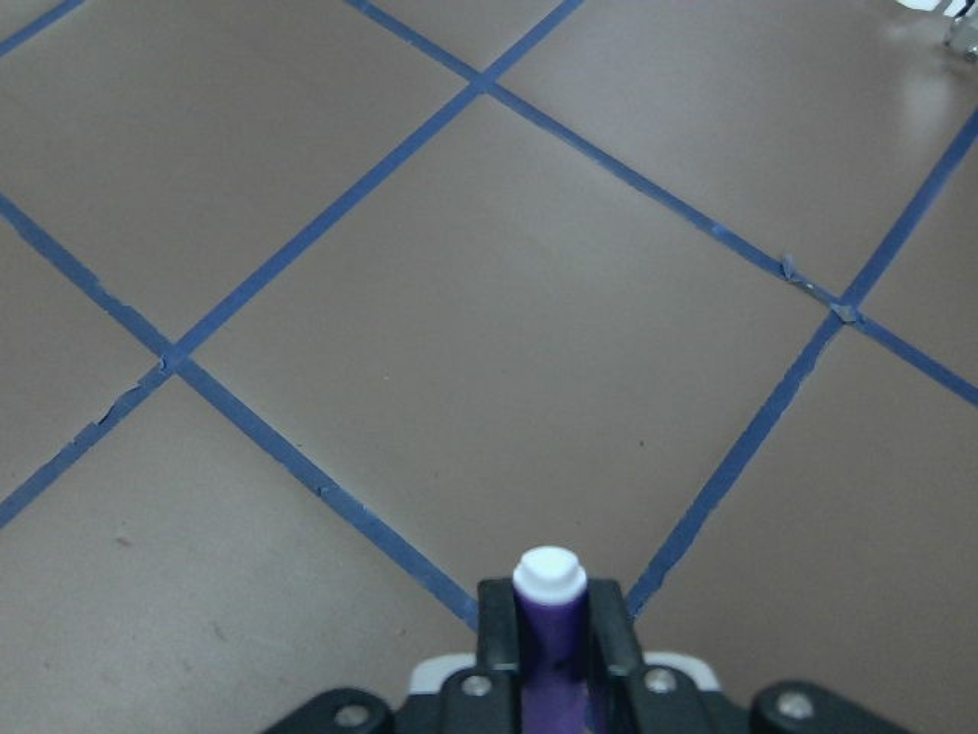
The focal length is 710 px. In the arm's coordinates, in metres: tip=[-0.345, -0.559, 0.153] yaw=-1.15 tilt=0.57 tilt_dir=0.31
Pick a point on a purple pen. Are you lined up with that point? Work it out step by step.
Purple pen: at (547, 577)
Going straight down, the gripper lands at: (548, 624)
Gap right in the image ≈ -0.003 m
Gap up in the image ≈ 0.007 m
Image right, in the arm's axes = (cos(yaw), sin(yaw)) = (cos(-1.15), sin(-1.15)) = (0.408, -0.913)
Image up, in the arm's axes = (-sin(yaw), cos(yaw)) = (0.913, 0.408)
Move = gap right × image right + gap up × image up = -0.003 × (0.408, -0.913) + 0.007 × (0.913, 0.408) = (0.005, 0.006) m
Goal = tip + move = (-0.345, -0.559) + (0.005, 0.006) = (-0.340, -0.553) m
Distance to move = √(0.005² + 0.006²) = 0.008 m
Lined up (within 0.02 m)? 0.008 < 0.02, so yes
